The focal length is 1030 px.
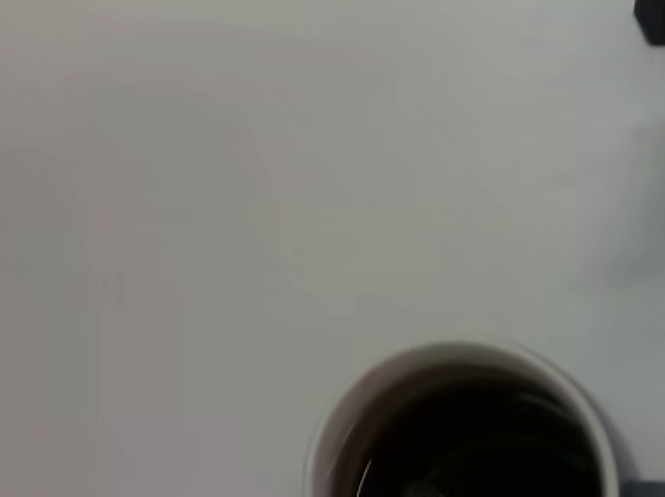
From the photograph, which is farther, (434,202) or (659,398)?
(434,202)

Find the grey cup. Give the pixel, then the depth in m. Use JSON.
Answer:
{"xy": [464, 494], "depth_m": 0.335}

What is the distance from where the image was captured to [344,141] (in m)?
0.424

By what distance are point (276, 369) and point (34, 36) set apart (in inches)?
8.64

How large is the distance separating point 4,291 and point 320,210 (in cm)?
14.4

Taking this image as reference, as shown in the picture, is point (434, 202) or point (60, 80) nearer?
point (434, 202)

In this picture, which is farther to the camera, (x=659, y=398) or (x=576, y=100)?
(x=576, y=100)

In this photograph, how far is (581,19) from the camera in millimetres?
417

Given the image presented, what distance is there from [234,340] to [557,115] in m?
0.152

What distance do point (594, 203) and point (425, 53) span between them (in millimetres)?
99

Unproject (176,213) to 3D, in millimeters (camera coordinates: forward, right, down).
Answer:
(433, -66, -15)

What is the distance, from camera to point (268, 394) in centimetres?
38.8

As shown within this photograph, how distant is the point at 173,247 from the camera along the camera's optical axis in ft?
1.399

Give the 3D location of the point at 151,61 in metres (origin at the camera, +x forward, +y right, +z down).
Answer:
(0.470, -0.082, -0.085)

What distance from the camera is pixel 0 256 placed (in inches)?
17.69

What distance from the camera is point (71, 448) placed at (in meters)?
0.402

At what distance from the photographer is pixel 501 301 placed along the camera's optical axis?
1.239 feet

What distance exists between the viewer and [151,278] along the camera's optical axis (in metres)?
0.423
